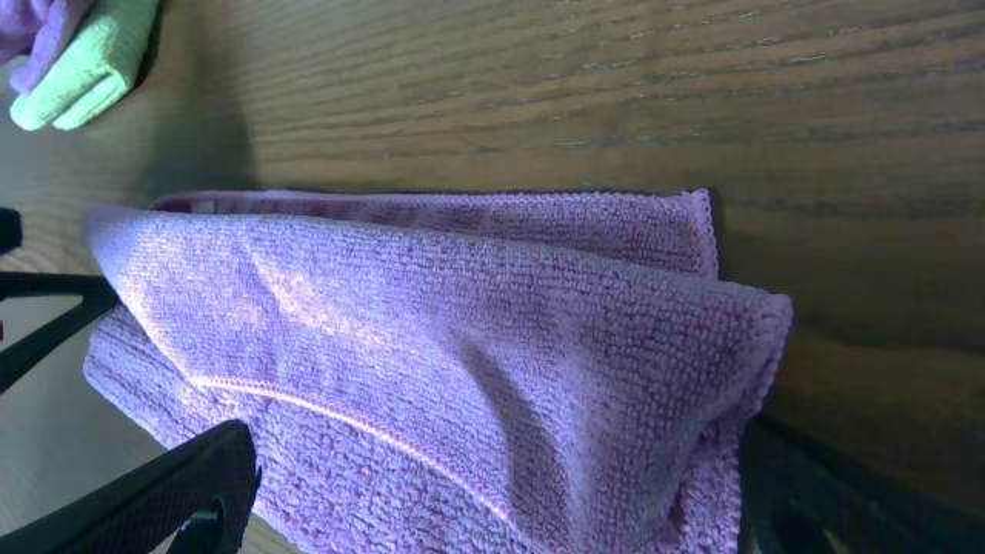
What's the approach-axis offset to the purple cloth at 487,359 from the fingertips? Measure in centimetres. Leave out the unit.
2.5
